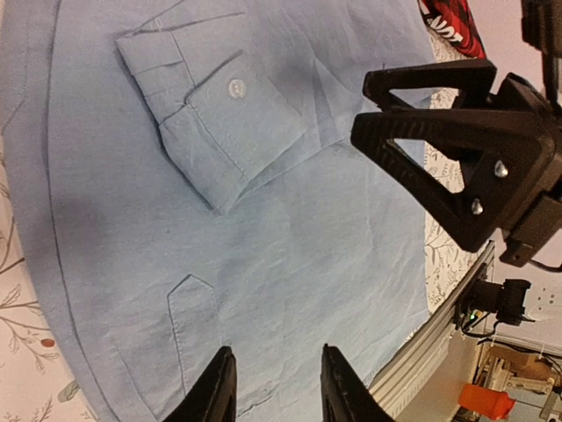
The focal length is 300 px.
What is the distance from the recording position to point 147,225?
0.152 meters

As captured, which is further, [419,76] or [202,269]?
[202,269]

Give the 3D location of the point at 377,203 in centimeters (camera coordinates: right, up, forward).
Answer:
(9.5, 0.3, 27.8)

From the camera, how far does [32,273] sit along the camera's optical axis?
0.377 ft

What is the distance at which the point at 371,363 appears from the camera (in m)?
0.301

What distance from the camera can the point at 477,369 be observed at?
75.9 cm

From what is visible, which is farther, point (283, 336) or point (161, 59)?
point (283, 336)

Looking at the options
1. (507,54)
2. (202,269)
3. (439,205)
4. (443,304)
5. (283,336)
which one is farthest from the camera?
(507,54)

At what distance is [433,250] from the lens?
1.234 feet

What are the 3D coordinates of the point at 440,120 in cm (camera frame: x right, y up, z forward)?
(6.0, 3.2, 9.7)

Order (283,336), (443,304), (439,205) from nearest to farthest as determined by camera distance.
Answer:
(439,205) < (283,336) < (443,304)

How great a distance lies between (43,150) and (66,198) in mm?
27

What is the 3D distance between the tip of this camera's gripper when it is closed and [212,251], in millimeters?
94

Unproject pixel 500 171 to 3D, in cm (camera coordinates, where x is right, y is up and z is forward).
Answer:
(8.5, 1.3, 9.3)

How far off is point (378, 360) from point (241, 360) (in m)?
0.201

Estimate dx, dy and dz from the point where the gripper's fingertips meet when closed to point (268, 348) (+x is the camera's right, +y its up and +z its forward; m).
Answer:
(-0.008, -0.055, 0.115)

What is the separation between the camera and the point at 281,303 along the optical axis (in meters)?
0.213

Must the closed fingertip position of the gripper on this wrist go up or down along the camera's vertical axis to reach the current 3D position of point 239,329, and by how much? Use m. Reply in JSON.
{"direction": "down", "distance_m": 0.031}

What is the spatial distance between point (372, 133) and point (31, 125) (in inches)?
6.31

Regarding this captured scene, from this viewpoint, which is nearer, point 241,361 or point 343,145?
point 241,361

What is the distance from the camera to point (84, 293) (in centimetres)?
13.2

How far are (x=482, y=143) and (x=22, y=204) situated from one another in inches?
8.00

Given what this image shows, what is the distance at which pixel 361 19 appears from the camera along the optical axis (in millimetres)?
235

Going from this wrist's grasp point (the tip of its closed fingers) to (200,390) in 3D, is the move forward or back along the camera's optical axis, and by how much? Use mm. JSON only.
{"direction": "back", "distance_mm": 29}

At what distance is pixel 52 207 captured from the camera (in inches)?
4.72

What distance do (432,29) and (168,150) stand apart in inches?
17.19

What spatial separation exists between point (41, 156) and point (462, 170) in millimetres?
232
